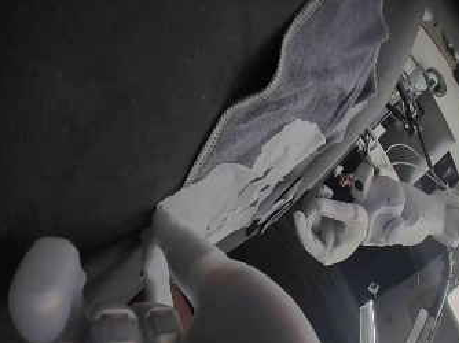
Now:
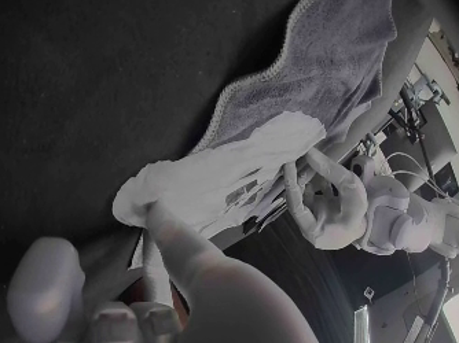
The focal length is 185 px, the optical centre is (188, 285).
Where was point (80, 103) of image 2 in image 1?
[99, 133]
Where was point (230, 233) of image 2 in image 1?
[234, 237]
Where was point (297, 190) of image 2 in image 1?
moved
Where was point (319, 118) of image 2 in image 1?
[316, 122]
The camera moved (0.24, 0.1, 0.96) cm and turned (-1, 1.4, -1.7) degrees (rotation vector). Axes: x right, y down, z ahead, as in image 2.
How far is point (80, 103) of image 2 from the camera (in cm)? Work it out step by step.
Same point in image 1: (99, 133)
Lens distortion: too large to triangulate
Depth ≈ 4.1 cm
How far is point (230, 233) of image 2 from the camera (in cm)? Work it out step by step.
Same point in image 1: (234, 237)
Lens distortion: too large to triangulate
Depth ≈ 39.8 cm
